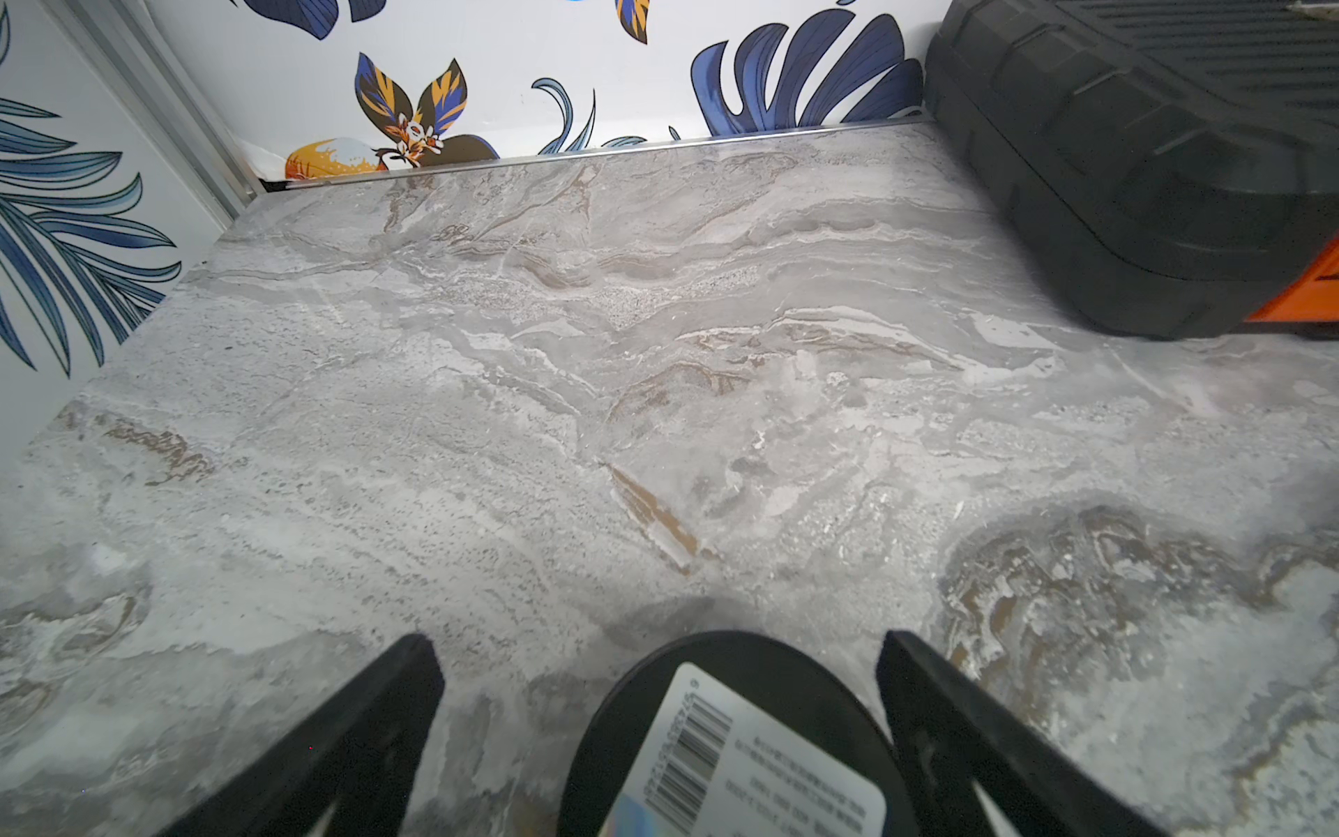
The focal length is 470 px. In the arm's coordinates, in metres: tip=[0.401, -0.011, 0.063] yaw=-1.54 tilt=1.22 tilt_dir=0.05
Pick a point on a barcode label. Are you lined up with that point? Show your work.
Barcode label: at (676, 797)
Spot straight below the gripper: (666, 702)
Error right in the image ≈ 0.001 m
Error up in the image ≈ -0.018 m
Image right, in the arm's axes = (cos(yaw), sin(yaw)) = (cos(-1.54), sin(-1.54)) = (0.031, -1.000)
Image up, in the arm's axes = (-sin(yaw), cos(yaw)) = (1.000, 0.031)
Move = error right × image right + error up × image up = 0.001 × (0.031, -1.000) + (-0.018) × (1.000, 0.031) = (-0.018, -0.002) m
New position = tip + move = (0.401, -0.011) + (-0.018, -0.002) = (0.383, -0.013) m
Distance to move = √((-0.018)² + (-0.002)²) = 0.018 m
Lined up (within 0.02 m)? 0.018 < 0.02, so yes
